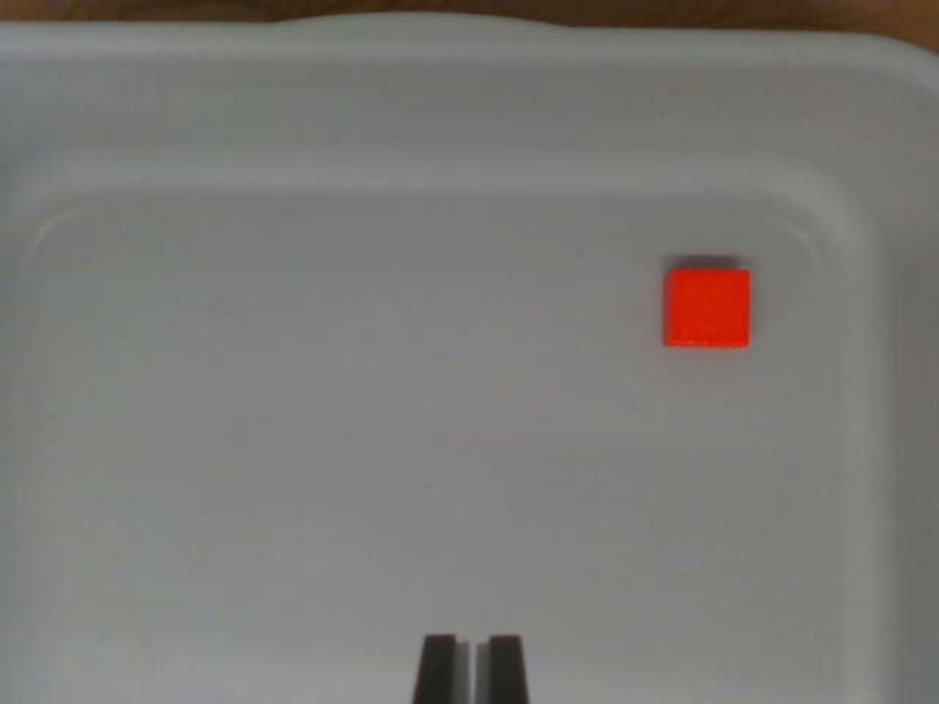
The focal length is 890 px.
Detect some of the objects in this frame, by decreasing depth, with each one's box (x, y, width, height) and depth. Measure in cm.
1. gray plastic tray: [0, 16, 939, 688], 52.9 cm
2. red cube: [665, 268, 85, 80], 51.6 cm

